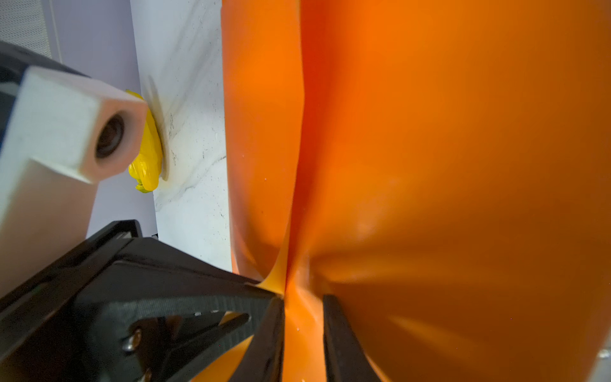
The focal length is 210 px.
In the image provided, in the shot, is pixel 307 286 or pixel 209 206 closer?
pixel 307 286

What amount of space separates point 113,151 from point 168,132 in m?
0.374

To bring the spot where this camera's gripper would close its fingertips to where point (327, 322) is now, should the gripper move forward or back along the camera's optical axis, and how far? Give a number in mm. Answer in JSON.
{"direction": "back", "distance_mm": 18}

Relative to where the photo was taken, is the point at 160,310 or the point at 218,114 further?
the point at 218,114

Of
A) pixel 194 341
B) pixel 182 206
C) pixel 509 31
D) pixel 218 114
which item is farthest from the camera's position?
pixel 182 206

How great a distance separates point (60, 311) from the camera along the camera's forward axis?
0.075m

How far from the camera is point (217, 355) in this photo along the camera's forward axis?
0.108 metres

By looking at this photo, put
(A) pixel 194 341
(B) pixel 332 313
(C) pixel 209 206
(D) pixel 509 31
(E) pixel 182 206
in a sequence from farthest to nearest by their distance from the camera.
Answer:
(E) pixel 182 206 → (C) pixel 209 206 → (A) pixel 194 341 → (B) pixel 332 313 → (D) pixel 509 31

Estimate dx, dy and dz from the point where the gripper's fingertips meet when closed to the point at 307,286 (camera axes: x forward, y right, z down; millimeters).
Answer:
(4, 4, -7)

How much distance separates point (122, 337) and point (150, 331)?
0.015 meters

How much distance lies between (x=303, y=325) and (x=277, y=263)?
0.029 m

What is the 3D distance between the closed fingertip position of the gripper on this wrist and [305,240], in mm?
27

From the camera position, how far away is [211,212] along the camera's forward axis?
0.337 meters

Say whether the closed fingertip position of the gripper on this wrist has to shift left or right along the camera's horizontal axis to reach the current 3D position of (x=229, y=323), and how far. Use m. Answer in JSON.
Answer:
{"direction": "left", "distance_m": 0.037}

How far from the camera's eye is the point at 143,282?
0.302 feet

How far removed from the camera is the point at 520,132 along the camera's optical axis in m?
0.048

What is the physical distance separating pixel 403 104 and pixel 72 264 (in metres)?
0.152

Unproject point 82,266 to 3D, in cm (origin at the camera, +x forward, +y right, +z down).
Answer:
(9.6, -9.8, 3.4)

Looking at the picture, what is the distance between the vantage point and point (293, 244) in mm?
101

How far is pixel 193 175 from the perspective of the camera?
0.363 m

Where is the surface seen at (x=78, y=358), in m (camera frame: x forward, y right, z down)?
(0.083, -0.087, 0.063)

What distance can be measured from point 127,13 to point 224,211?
50.5 centimetres

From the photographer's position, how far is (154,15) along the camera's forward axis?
377 mm

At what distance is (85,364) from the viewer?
0.281 feet

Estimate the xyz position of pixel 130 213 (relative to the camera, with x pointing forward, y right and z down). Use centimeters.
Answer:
(56.1, -44.6, 7.0)

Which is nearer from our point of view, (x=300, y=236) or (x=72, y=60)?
(x=300, y=236)

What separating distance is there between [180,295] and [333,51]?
0.346ft
